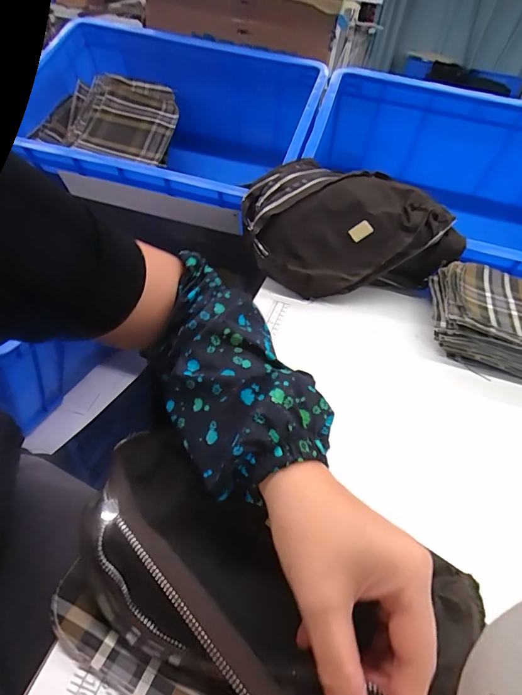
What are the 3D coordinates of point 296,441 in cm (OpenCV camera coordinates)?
(2.2, 5.8, 24.4)

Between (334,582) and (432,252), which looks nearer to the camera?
(334,582)

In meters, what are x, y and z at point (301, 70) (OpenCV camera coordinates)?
(0.071, -0.486, 0.694)

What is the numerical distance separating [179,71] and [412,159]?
19.88 inches

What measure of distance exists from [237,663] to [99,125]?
0.822m

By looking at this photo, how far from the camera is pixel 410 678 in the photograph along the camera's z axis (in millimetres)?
192

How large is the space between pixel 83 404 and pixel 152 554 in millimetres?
606

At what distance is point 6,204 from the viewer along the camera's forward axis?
28.7cm

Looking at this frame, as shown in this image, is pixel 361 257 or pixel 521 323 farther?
pixel 361 257

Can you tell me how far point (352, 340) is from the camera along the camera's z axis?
0.504 meters

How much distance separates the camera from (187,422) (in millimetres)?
287

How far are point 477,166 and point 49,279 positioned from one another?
0.813 meters

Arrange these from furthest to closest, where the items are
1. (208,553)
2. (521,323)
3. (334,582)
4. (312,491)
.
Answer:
(521,323) > (208,553) > (312,491) > (334,582)

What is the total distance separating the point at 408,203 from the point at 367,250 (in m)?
0.100

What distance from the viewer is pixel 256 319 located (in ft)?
1.182

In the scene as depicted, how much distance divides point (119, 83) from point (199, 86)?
6.16 inches

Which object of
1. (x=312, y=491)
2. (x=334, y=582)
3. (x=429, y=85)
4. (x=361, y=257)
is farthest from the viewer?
(x=429, y=85)

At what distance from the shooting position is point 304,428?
9.99 inches

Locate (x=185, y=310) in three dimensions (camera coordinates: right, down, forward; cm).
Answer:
(-6.4, -3.1, 33.6)

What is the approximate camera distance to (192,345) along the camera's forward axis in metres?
0.314

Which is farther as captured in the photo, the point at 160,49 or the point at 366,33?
the point at 366,33

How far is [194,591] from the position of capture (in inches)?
8.74

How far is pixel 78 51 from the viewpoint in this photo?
761 millimetres
